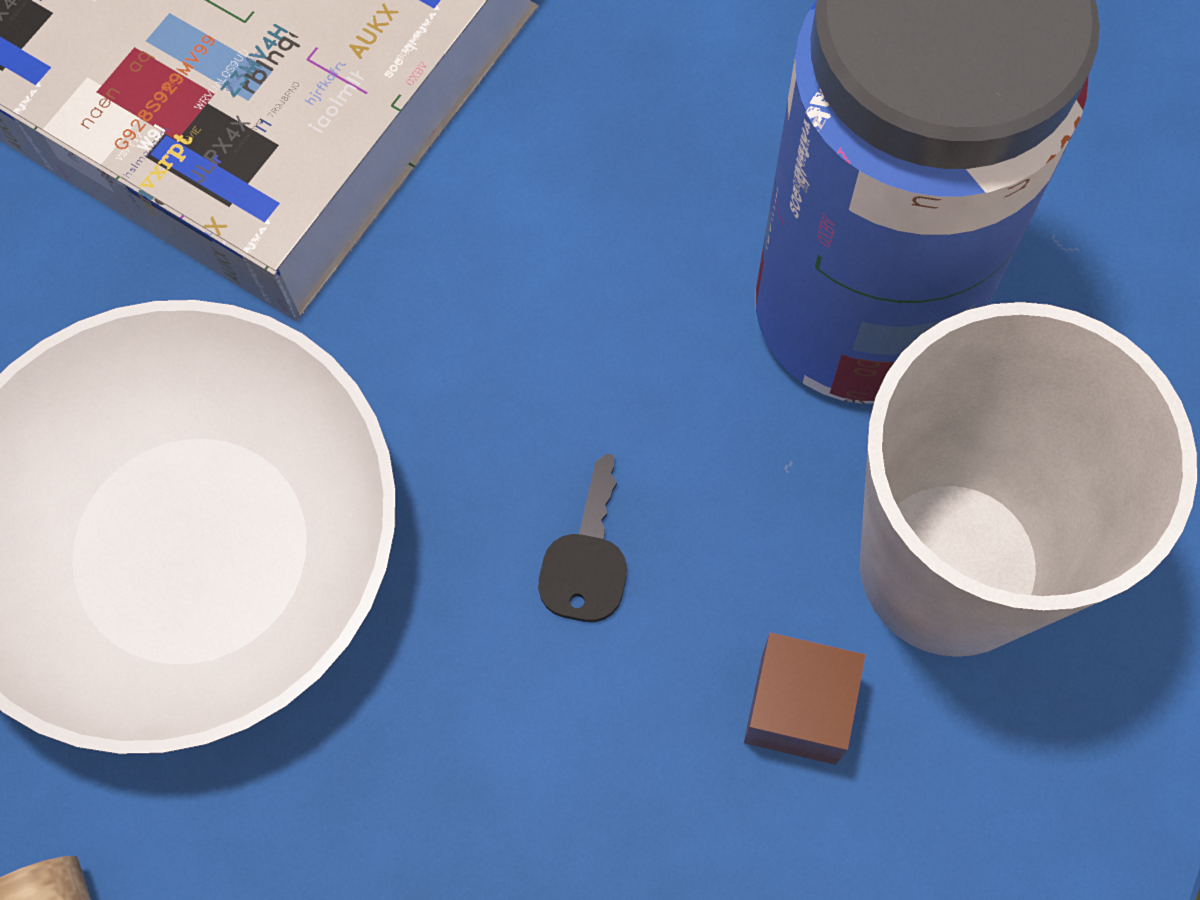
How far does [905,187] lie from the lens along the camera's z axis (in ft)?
1.105

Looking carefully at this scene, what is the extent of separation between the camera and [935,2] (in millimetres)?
329

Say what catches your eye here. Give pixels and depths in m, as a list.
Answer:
- jar (910, 171): 0.335 m
- key (586, 559): 0.438 m

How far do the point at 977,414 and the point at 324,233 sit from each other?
18.7 cm

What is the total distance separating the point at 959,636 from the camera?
393 millimetres

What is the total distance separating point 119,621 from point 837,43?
0.243 metres

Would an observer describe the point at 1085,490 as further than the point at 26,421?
No

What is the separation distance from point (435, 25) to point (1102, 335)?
21.1cm

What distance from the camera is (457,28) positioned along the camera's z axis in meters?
0.461

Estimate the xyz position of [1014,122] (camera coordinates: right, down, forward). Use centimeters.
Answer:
(8.2, -6.5, 32.0)

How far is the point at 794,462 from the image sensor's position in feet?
1.474

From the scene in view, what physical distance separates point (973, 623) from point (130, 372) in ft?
0.766

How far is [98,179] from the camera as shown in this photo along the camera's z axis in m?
0.459

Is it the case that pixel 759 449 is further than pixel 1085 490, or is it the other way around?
pixel 759 449

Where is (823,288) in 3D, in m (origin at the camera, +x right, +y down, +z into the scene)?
(0.055, -0.039, 0.395)

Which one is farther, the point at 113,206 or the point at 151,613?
the point at 113,206

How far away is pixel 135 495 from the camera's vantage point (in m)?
0.445

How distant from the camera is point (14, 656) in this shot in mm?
414
